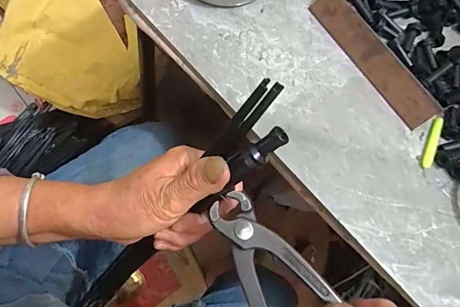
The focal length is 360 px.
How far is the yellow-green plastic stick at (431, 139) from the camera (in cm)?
38.8
